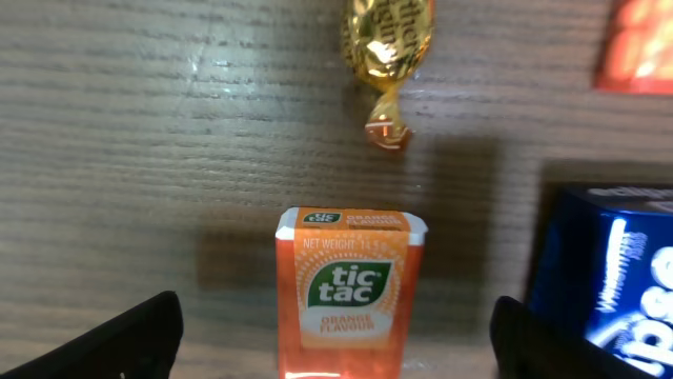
Question: What forward advance puts the fingertips level with the gold candy, in mm? Format: JSON
Answer: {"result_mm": 9}

Question: Is the gold candy rightward of where the gripper currently is? Format: JSON
Answer: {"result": true}

Question: For the hand to aim right at the gold candy, up or down according to its camera? Format: JSON
Answer: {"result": "up"}

